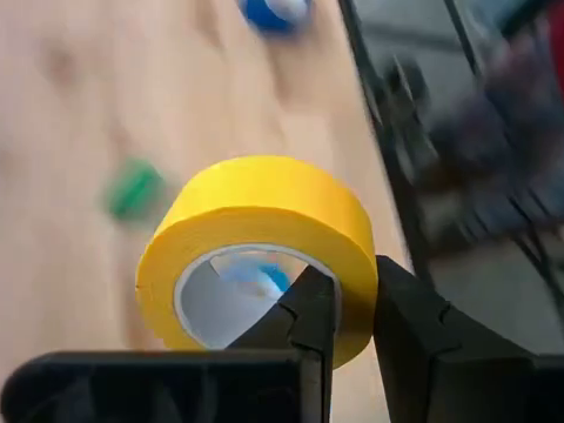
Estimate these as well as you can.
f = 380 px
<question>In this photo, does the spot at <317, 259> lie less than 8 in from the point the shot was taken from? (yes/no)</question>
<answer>yes</answer>
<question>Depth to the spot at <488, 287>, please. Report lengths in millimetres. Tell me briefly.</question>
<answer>In camera coordinates, the spot at <488, 287> has a depth of 1367 mm.</answer>
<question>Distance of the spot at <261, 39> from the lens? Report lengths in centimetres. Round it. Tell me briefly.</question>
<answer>Looking through the camera, the spot at <261, 39> is about 35 cm away.</answer>
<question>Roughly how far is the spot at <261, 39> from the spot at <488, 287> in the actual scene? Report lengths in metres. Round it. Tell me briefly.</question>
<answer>Straight-line distance, the spot at <261, 39> to the spot at <488, 287>: 1.37 m.</answer>
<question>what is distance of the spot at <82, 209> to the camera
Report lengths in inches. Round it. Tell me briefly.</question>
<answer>The distance from the camera to the spot at <82, 209> is 10 in.</answer>
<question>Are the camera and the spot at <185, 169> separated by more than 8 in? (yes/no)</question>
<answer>yes</answer>
